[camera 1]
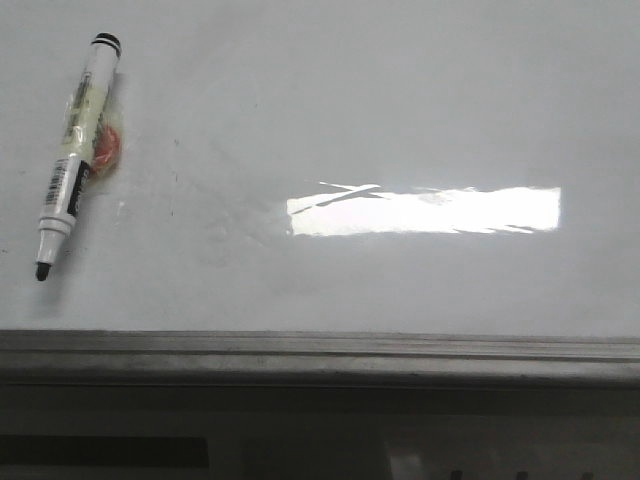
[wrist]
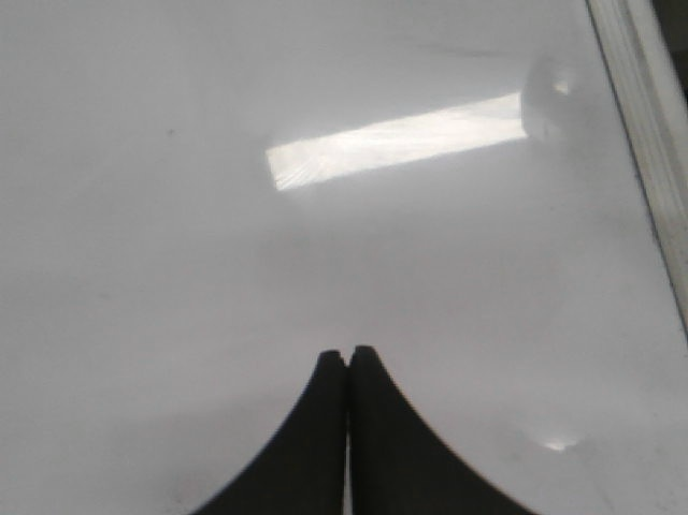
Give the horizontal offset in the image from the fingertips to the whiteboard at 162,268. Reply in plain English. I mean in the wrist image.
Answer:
For the fingers to line up with the whiteboard at 162,268, the hand should shift 0.069 metres left.
